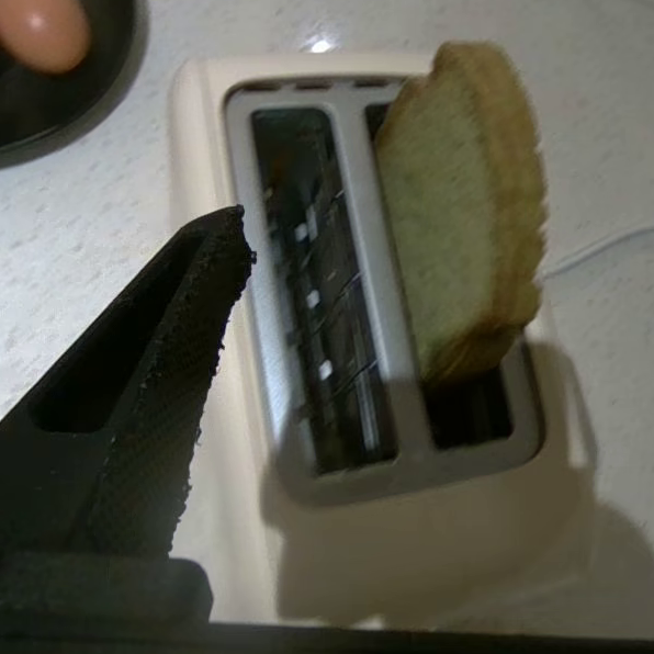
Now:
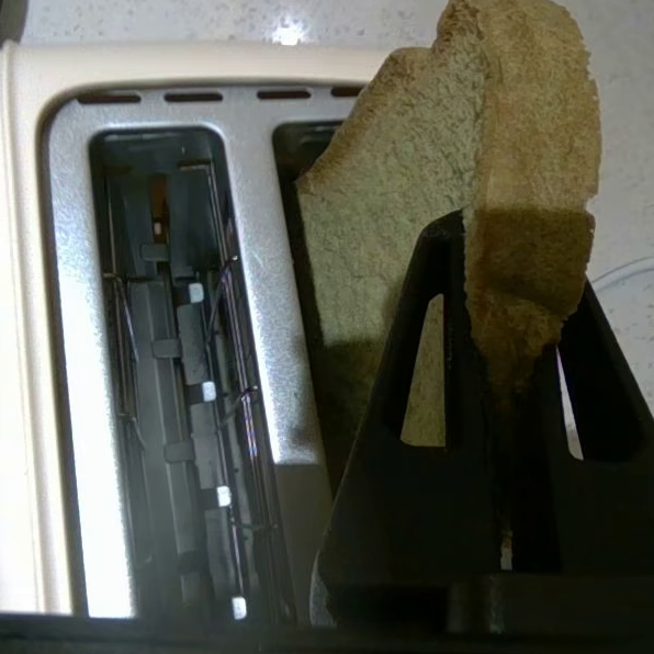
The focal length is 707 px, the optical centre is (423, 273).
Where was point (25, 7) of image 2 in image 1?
[148, 29]
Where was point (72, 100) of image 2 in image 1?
[240, 89]
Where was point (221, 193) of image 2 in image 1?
[327, 152]
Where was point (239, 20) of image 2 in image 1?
[311, 33]
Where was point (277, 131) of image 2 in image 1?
[366, 108]
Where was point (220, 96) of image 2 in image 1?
[329, 85]
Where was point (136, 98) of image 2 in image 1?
[277, 87]
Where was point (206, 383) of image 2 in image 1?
[330, 267]
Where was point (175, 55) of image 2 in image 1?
[300, 60]
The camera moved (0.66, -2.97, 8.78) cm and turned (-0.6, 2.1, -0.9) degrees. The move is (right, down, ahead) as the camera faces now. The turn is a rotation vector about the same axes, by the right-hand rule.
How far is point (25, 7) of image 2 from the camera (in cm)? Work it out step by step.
In image 1: (148, 29)
Lens distortion: small
Without the rotation = (148, 29) rotated by (0.6, -2.1, 0.9) degrees = (121, 12)
Parallax in x = 121 − 25 = 96 px
Pixels from centre = 121 − 423 = -302 px
Depth = (focal length × move right − pixels from centre × move ahead) ÷ parallax = (707 × 0.66 − (-302) × 8.78) ÷ 96 = (466.62 − (-2651.56)) ÷ 96 = 3118.18 ÷ 96 = 32.5 cm
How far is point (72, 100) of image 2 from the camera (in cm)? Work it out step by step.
In image 1: (240, 89)
Lens distortion: small
Without the rotation = (240, 89) rotated by (0.6, -2.1, 0.9) degrees = (215, 76)
Parallax in x = 215 − 72 = 143 px
Pixels from centre = 215 − 423 = -208 px
Depth = (focal length × move right − pixels from centre × move ahead) ÷ parallax = (707 × 0.66 − (-208) × 8.78) ÷ 143 = (466.62 − (-1826.24)) ÷ 143 = 2292.86 ÷ 143 = 16.0 cm
